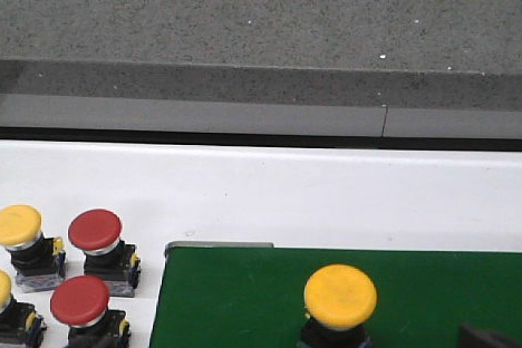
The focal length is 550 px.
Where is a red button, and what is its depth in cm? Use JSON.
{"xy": [78, 301], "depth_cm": 35.9}
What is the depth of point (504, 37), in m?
0.51
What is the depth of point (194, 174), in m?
0.54
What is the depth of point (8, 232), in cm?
39.5
